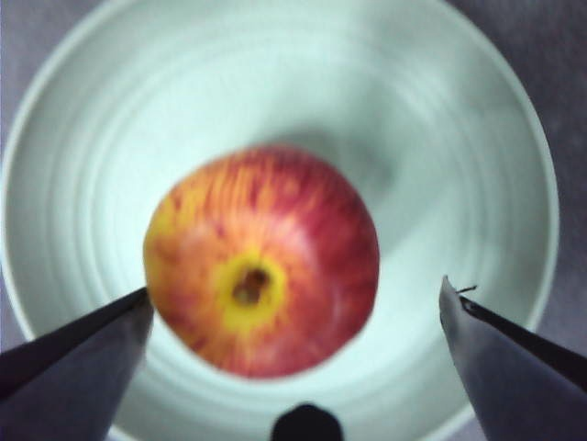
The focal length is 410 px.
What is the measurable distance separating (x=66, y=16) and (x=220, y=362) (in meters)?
0.142

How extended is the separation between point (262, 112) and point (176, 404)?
0.410ft

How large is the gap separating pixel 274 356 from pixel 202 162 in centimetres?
8.5

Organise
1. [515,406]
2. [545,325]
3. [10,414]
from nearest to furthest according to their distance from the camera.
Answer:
[10,414]
[515,406]
[545,325]

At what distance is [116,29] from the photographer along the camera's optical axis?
0.454 feet

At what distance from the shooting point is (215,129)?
0.161m

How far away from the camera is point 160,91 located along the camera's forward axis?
0.503 ft

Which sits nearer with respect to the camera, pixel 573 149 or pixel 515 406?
pixel 515 406

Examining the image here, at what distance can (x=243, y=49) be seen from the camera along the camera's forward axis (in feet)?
0.503

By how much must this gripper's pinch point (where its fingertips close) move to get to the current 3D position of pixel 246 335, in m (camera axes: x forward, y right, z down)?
(-0.025, -0.014, 0.005)

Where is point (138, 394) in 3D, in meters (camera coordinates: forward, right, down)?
(0.169, -0.066, 0.071)

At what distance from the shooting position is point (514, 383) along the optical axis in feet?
0.320

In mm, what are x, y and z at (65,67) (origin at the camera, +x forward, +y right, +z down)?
(138, -78, -50)

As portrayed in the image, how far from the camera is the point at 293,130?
16.3 cm

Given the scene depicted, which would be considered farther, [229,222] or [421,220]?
[421,220]

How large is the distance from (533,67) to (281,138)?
0.336ft

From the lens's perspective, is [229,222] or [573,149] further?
[573,149]

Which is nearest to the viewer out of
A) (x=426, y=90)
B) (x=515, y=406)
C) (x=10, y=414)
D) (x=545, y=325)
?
(x=10, y=414)

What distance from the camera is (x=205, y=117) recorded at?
160 millimetres

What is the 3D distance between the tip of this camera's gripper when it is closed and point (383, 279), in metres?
0.050

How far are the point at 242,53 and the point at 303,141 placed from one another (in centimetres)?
3.9

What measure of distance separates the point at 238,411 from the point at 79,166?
11.7 cm

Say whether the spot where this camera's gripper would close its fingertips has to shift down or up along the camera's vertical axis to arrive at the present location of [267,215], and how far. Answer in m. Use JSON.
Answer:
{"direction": "up", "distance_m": 0.027}

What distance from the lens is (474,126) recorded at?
16.4cm

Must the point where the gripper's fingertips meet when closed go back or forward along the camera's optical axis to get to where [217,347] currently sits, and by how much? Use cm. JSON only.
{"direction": "back", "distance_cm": 2.3}

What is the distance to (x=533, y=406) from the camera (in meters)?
0.091

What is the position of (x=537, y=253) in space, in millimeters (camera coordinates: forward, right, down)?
(156, 88, 13)
